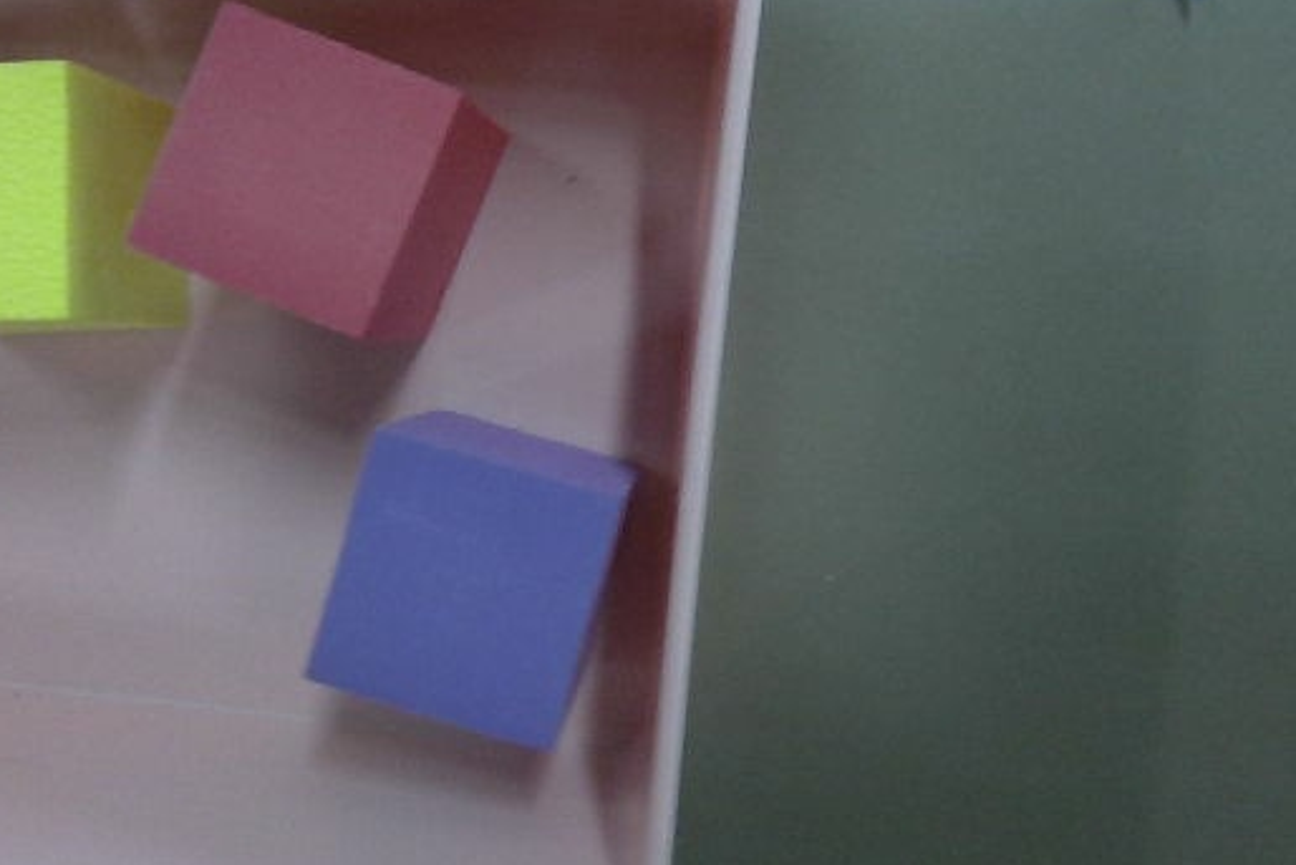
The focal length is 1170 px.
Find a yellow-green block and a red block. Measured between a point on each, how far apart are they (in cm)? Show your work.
Yellow-green block: at (23, 160), depth ~ 27.2 cm
Red block: at (321, 182), depth ~ 27.3 cm
Difference in the image plane ~ 7.0 cm
Depth difference = 27.3 - 27.2 = 0.1 cm
Straight-line distance = sqrt(difference in the image plane**2 + depth difference**2) = sqrt(7.0**2 + 0.1**2) = 7.0 cm
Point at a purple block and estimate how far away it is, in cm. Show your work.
Position in the image: (482, 530)
Edges: (346, 537), (593, 609)
Apparent size = sqrt((593 - 346)**2 + (609 - 537)**2) = 257 px
Physical size ~ 6.0 cm
Depth = focal length * physical size / apparent size = 1170 * 6.0 / 257 = 27.3 cm
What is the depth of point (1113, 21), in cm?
33.0
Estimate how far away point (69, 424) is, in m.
0.334
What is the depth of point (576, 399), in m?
0.332
